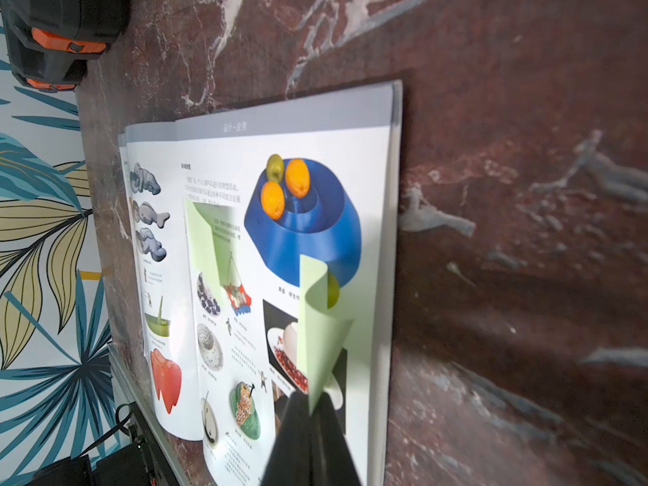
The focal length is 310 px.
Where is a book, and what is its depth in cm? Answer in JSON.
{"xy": [262, 191], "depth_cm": 15.0}
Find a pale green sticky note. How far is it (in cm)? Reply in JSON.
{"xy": [320, 360], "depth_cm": 9.2}
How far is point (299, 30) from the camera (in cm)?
12.6
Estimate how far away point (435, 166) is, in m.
0.093
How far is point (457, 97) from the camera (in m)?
0.086
